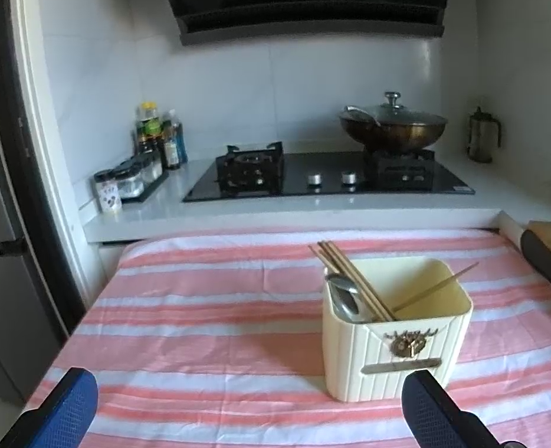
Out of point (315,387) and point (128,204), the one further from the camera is point (128,204).
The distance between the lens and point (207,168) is 119 centimeters.
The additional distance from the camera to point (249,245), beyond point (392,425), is 41 centimeters.
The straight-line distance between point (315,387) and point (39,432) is 40 centimeters.
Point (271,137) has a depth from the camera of 131 centimeters.
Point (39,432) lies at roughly 6 centimeters from the camera.
